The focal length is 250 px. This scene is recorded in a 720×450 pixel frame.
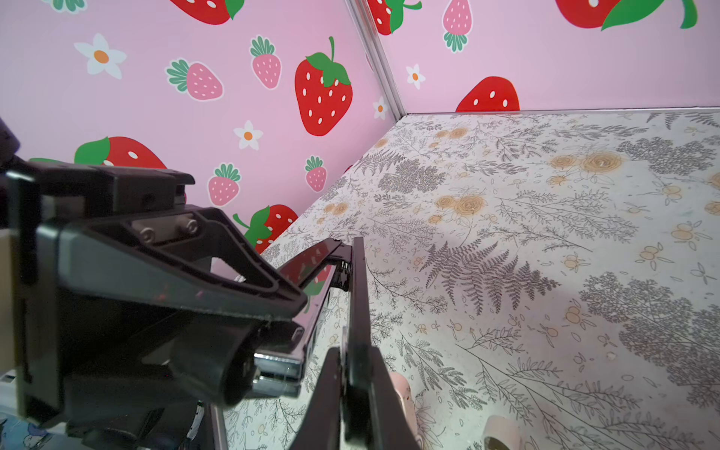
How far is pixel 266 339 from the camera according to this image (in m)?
0.097

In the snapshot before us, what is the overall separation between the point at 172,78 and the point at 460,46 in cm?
59.4

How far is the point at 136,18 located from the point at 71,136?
228 millimetres

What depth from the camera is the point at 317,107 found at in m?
0.671

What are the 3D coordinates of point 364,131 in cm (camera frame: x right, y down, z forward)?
(2.6, -24.9, 77.3)

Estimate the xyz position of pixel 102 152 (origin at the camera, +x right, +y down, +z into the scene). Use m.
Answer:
(-0.473, -0.115, 0.470)

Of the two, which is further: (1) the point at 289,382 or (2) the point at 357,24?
(2) the point at 357,24

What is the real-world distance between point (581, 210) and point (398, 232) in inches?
9.68

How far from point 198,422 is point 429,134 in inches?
26.28

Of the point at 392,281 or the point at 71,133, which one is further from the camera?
the point at 71,133

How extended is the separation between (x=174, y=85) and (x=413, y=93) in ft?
1.887

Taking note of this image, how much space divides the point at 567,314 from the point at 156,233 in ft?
1.116

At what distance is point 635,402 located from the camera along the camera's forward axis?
19.5 centimetres

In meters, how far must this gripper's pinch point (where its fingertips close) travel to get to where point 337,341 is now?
0.286

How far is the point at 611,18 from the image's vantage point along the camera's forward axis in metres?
0.356

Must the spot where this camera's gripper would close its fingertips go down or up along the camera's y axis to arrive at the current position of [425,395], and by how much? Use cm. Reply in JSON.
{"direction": "down", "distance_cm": 12.2}

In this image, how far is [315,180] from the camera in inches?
28.59

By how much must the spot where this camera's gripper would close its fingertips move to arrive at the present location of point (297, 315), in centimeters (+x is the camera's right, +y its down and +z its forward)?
(-2.4, -1.2, 1.3)

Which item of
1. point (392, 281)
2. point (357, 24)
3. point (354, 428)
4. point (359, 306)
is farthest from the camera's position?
point (357, 24)

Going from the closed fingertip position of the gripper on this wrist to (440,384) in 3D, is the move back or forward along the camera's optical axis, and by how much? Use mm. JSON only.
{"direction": "forward", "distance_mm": 169}

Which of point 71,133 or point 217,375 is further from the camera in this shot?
point 71,133

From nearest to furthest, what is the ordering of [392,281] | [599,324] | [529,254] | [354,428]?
[354,428], [599,324], [529,254], [392,281]

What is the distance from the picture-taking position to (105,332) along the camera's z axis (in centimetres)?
10.1

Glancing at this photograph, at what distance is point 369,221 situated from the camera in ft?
1.646

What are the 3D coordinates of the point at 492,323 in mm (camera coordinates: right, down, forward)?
(151, 108, 278)

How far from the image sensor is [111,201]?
10.4 centimetres

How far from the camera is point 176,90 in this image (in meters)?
0.506
